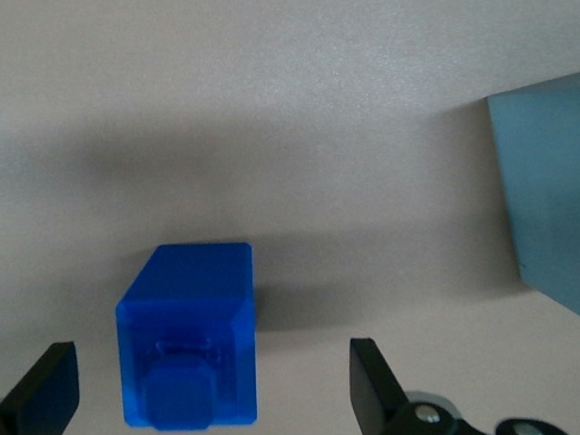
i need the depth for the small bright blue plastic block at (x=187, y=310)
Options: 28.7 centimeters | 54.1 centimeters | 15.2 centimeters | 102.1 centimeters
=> 15.2 centimeters
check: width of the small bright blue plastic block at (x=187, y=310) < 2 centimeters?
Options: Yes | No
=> No
